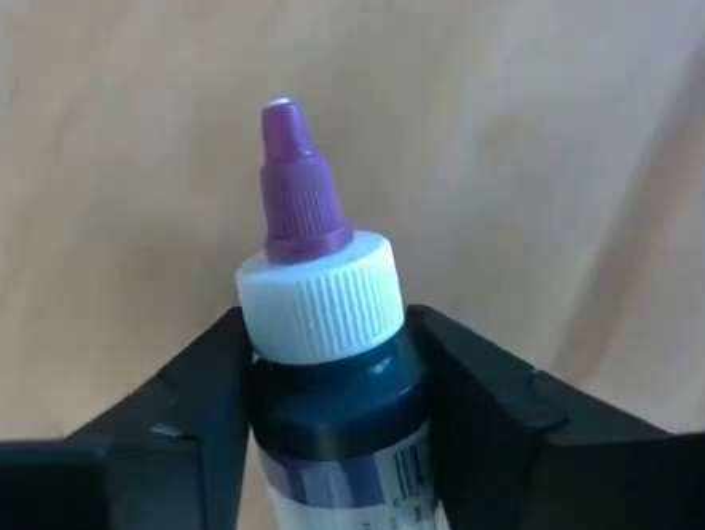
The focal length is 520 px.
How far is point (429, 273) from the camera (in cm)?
11.9
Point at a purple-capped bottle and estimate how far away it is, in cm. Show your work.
Pixel: (318, 299)
Endpoints: (248, 329), (403, 312)
Span in pixels = √((403 - 248)² + (329 - 312)²) = 156 px
True span ≈ 2.6 cm
Depth = focal length · true span / span in pixels = 520 · 2.6 / 156 = 8.7 cm
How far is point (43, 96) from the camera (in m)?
0.106
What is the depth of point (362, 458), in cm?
8.1
